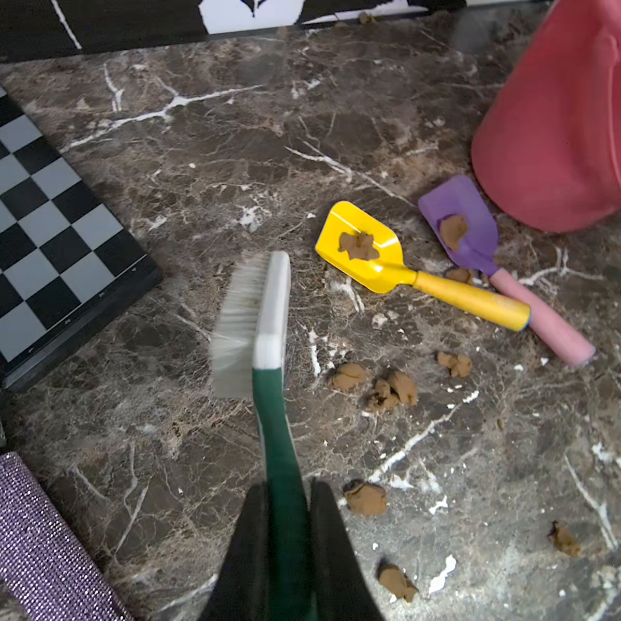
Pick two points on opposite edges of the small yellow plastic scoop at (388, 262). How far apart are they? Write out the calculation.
Physical size ≈ 17.3 cm
Edges: (324, 225), (487, 320)
Size in pixels = √((487 - 324)² + (320 - 225)²) = 189 px
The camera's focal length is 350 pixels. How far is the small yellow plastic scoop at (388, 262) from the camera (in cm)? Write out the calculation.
Distance = focal length · physical size / size in pixels = 350 · 17.3 / 189 = 32.0 cm
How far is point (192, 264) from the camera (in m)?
0.33
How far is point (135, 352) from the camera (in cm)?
30.1
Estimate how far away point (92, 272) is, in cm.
29.1
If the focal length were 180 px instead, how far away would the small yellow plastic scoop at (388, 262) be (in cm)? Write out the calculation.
Distance = focal length · physical size / size in pixels = 180 · 17.3 / 189 = 16.5 cm
